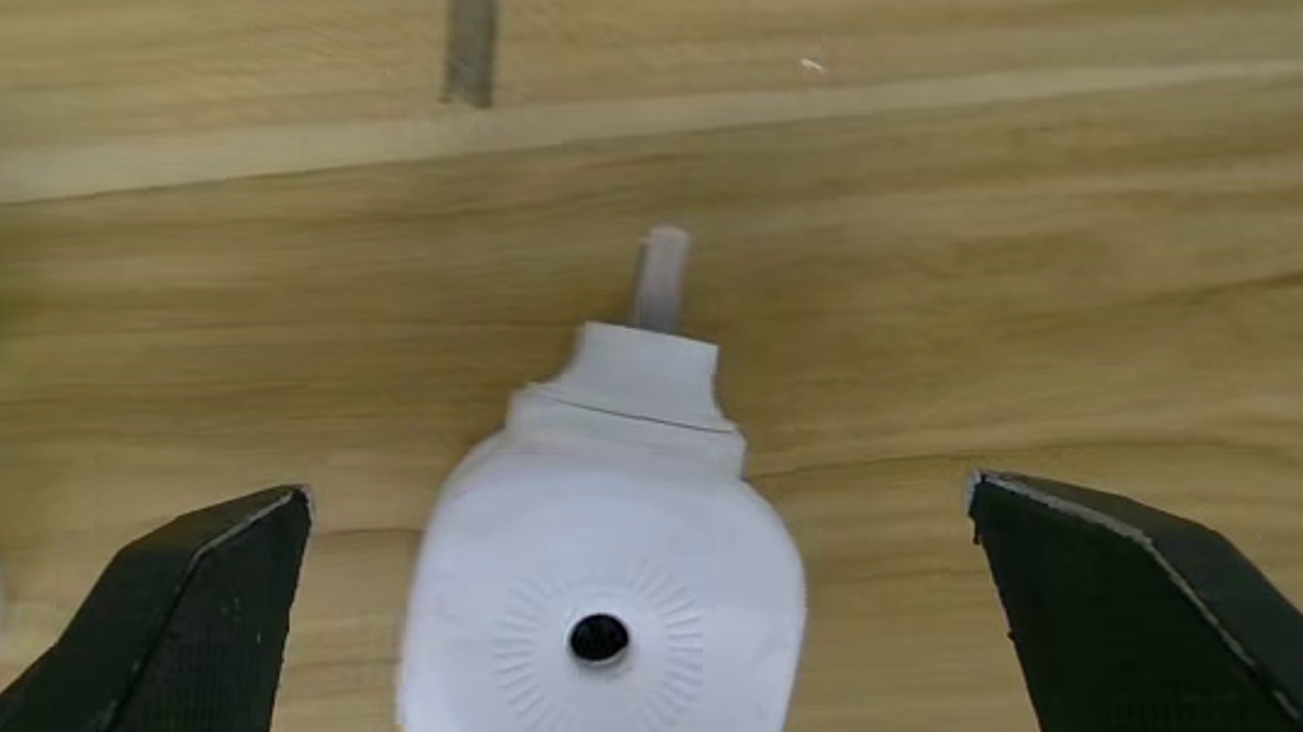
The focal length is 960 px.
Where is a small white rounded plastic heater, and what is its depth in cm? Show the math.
Location: (606, 626)
Endpoints: (440, 497), (800, 569)
Apparent size = √((800 - 440)² + (569 - 497)²) = 367 px
Actual size ≈ 4.8 cm
Depth = focal length · actual size / apparent size = 960 · 4.8 / 367 = 12.6 cm
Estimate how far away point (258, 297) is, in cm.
16.0
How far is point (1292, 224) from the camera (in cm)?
16.7
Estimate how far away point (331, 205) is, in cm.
16.0
